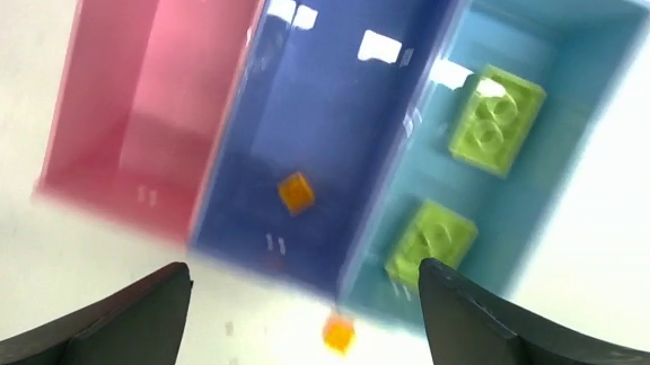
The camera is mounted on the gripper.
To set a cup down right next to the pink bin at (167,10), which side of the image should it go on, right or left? left
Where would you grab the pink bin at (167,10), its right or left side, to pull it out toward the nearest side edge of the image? left
